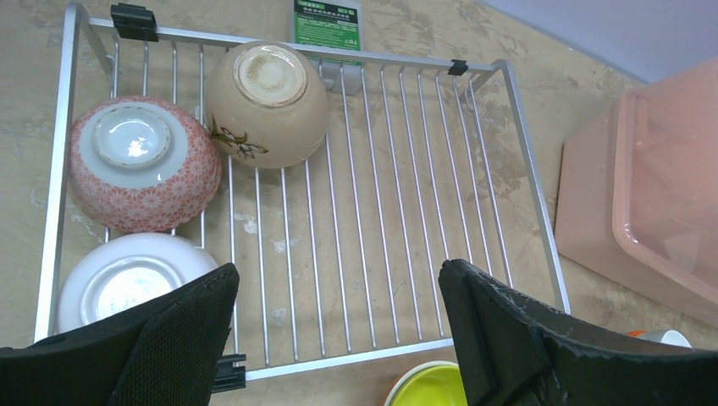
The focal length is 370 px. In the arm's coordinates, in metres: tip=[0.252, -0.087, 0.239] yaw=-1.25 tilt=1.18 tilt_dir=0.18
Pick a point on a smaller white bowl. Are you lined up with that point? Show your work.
Smaller white bowl: at (138, 266)
Spot straight below the gripper: (279, 302)
Offset right in the image: about -0.105 m
Offset up in the image: about 0.014 m
Image right, in the arm's axes = (cos(yaw), sin(yaw)) = (cos(-1.25), sin(-1.25)) = (0.315, -0.949)
Image up, in the arm's axes = (-sin(yaw), cos(yaw)) = (0.949, 0.315)
Move = offset right * image right + offset up * image up = -0.105 * (0.315, -0.949) + 0.014 * (0.949, 0.315) = (-0.020, 0.104) m
Goal = tip + move = (0.252, -0.087) + (-0.020, 0.104) = (0.232, 0.017) m
Distance to move = sqrt((-0.020)^2 + 0.104^2) = 0.106 m
Lined up (within 0.02 m)? 0.106 >= 0.02, so no
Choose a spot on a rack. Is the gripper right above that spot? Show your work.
Rack: at (337, 228)
Spot straight below the gripper: (279, 302)
Offset right in the image: about 0.054 m
Offset up in the image: about 0.077 m
Image right, in the arm's axes = (cos(yaw), sin(yaw)) = (cos(-1.25), sin(-1.25)) = (0.315, -0.949)
Image up, in the arm's axes = (-sin(yaw), cos(yaw)) = (0.949, 0.315)
Move = offset right * image right + offset up * image up = 0.054 * (0.315, -0.949) + 0.077 * (0.949, 0.315) = (0.090, -0.027) m
Goal = tip + move = (0.252, -0.087) + (0.090, -0.027) = (0.342, -0.114) m
Distance to move = sqrt(0.090^2 + (-0.027)^2) = 0.094 m
Lined up (within 0.02 m)? 0.094 >= 0.02, so no
